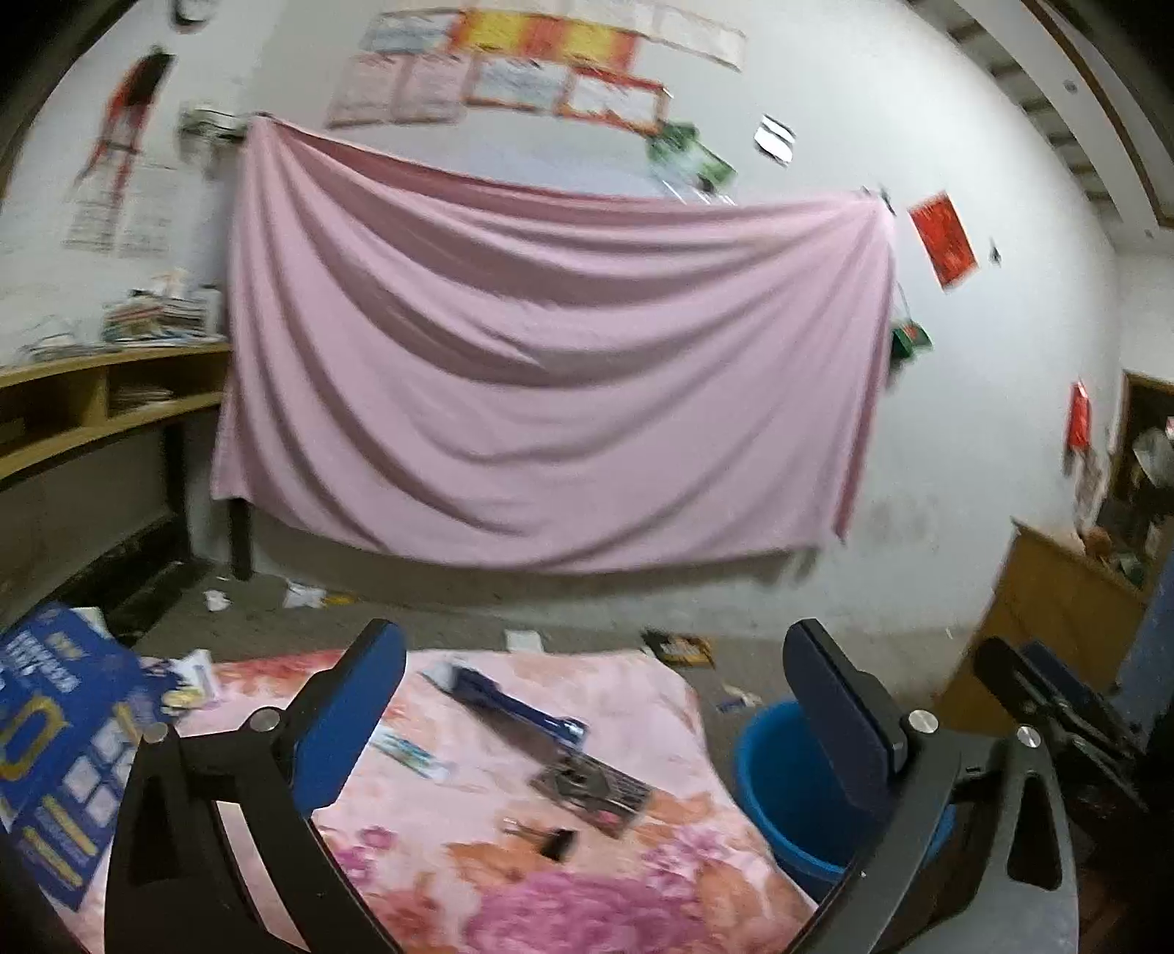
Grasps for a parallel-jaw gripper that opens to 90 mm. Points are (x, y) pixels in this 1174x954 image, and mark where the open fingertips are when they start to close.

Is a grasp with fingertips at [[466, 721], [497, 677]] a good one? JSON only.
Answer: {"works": true}

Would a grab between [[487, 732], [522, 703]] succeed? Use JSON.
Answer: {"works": true}

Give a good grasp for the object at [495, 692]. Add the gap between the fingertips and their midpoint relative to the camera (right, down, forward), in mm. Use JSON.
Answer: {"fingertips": [[486, 733], [517, 694]], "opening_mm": 51, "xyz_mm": [-66, 166, 312]}

